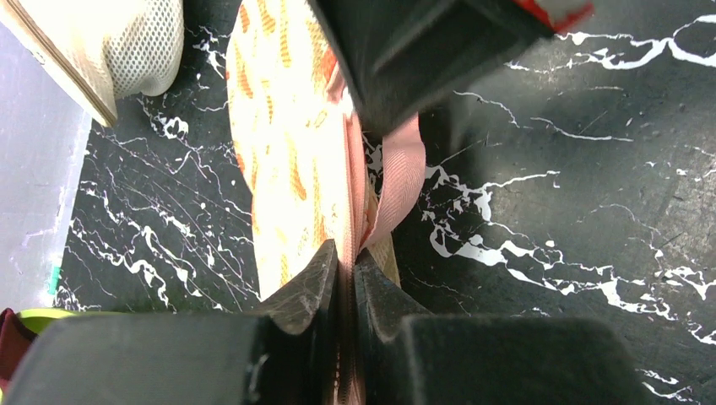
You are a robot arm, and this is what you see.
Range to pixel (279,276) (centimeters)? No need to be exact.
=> 21 cm
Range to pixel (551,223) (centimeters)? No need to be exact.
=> 22 cm
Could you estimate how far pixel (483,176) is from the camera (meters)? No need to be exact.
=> 0.24 m
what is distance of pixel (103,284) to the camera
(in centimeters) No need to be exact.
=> 47 cm
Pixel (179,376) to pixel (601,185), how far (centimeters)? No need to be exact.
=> 24 cm
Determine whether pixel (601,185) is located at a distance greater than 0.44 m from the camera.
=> no
